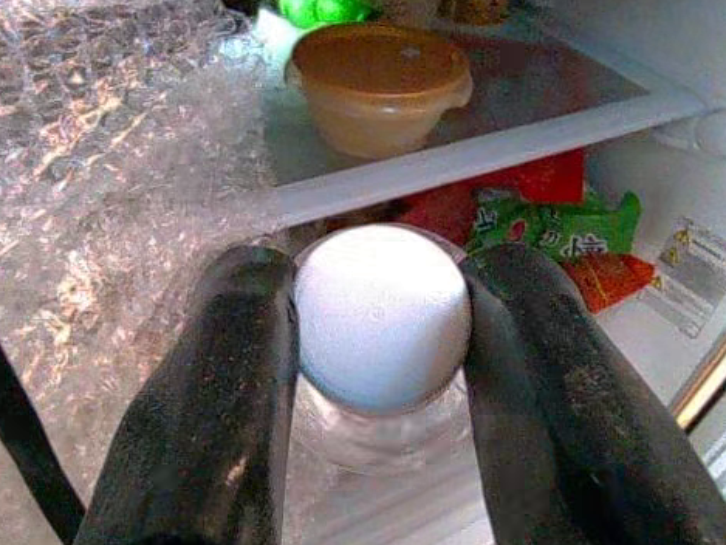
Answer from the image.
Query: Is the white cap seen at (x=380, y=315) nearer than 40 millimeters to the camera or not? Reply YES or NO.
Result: NO
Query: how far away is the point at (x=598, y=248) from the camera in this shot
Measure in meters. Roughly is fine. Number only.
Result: 0.57
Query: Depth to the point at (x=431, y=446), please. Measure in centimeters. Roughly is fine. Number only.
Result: 11
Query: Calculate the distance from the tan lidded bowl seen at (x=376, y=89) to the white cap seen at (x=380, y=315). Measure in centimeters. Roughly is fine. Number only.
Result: 34
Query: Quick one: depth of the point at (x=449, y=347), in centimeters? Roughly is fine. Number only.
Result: 9
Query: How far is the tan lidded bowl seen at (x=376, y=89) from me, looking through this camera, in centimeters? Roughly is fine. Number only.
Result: 41
